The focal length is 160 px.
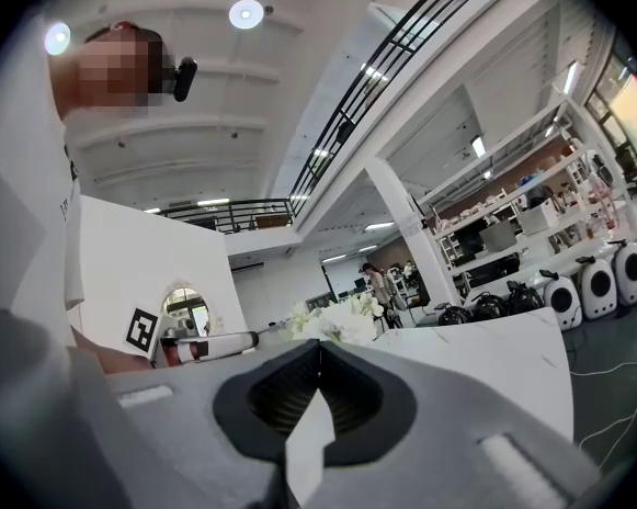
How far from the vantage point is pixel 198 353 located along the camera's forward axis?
0.571ft

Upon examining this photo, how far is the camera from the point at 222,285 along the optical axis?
4.879 ft

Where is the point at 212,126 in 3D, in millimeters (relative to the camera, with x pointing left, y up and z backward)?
(2964, 3616, -3527)

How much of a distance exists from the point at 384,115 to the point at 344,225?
2906mm

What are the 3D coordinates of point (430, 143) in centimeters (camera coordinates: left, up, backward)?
(-188.8, 189.2, -220.8)

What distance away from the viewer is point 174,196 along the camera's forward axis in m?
5.001

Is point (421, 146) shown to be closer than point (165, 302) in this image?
No

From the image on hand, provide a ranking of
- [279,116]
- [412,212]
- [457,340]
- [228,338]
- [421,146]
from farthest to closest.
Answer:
[279,116]
[421,146]
[412,212]
[457,340]
[228,338]

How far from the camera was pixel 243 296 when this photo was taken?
157.19 inches

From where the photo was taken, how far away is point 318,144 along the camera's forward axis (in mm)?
2947

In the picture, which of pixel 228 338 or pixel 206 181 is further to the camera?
pixel 206 181

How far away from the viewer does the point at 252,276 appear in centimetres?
430.3

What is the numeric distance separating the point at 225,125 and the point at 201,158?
4.625 feet

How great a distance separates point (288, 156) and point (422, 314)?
256.88 inches

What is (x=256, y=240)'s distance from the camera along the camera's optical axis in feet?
11.451

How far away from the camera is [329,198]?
9.084 ft

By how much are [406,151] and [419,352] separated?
2962mm

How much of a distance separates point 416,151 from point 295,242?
305.9cm

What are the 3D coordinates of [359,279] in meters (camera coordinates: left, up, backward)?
(-1.383, -0.837, -5.523)

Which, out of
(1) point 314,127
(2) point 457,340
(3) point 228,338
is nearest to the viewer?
(3) point 228,338

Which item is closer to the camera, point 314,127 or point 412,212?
point 412,212

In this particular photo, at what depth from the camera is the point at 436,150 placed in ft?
7.941

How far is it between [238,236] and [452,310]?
3770 millimetres
